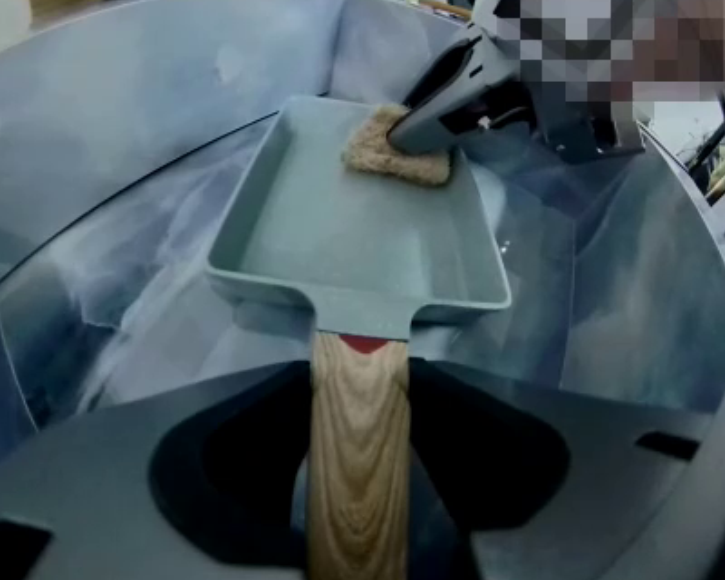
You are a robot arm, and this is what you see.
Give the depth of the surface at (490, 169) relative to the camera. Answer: 26.2 centimetres.
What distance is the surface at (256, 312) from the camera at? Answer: 15.4 centimetres.
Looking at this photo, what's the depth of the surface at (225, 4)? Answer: 11.6 centimetres.
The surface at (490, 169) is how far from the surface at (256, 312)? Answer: 26.9 centimetres.
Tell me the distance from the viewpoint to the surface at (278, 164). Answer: 20.3 centimetres.
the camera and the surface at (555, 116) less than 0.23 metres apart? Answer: Yep.
